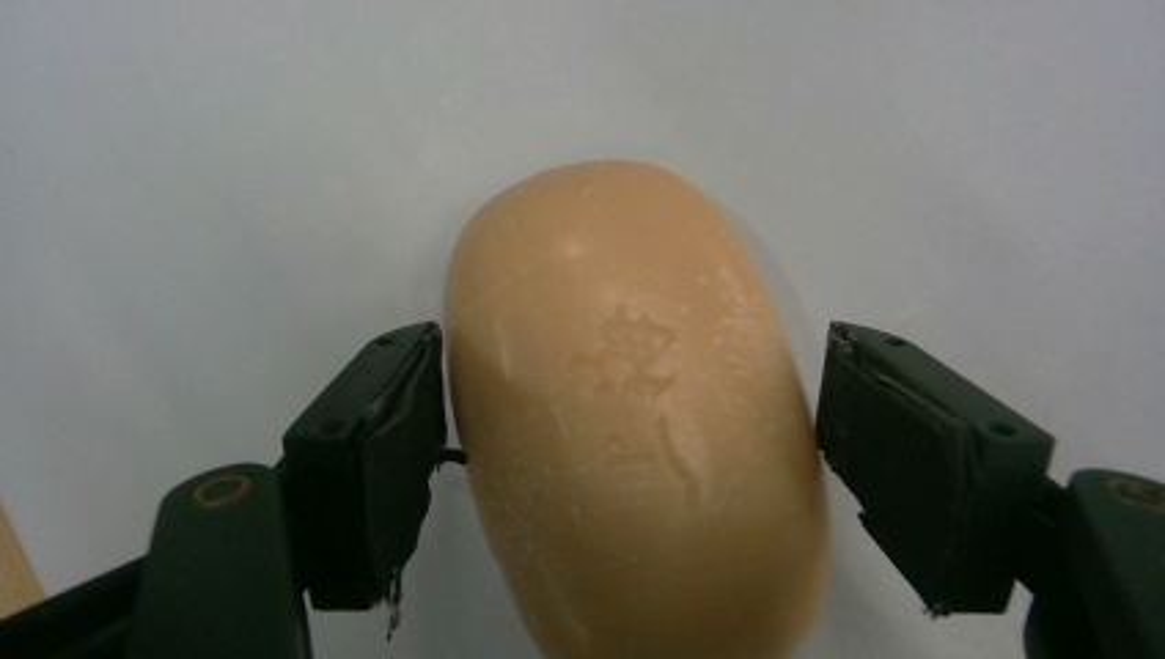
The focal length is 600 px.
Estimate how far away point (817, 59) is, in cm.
13.0
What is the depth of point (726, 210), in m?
0.125
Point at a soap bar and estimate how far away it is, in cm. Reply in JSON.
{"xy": [633, 418], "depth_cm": 7.8}
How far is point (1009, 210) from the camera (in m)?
0.123
